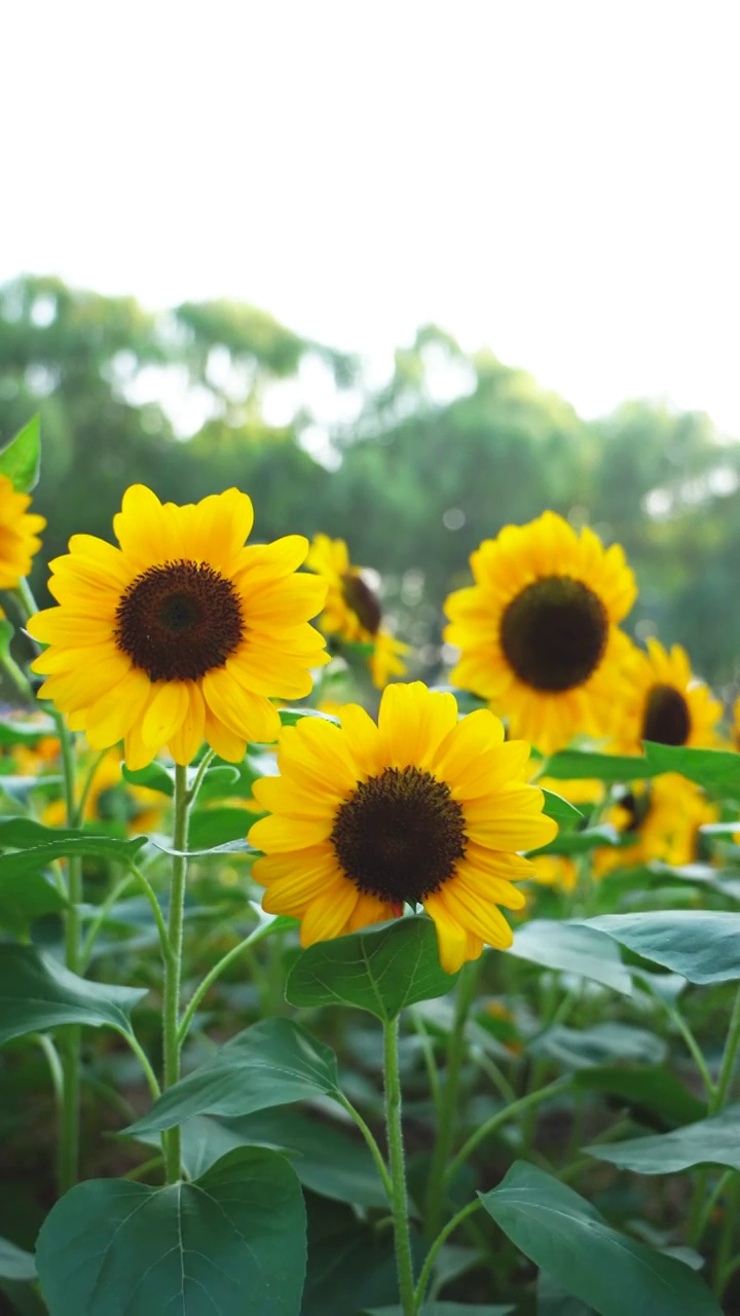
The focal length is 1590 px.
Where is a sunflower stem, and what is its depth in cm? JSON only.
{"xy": [174, 961], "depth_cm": 79.5}
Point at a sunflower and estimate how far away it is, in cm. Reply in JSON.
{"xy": [399, 821], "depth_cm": 74.0}
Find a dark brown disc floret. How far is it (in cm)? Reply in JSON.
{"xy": [399, 835], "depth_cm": 74.0}
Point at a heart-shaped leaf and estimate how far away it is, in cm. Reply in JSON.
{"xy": [249, 1076], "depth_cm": 73.0}
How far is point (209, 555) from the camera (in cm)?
79.0
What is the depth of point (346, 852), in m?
0.746
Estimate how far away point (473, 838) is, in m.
0.746
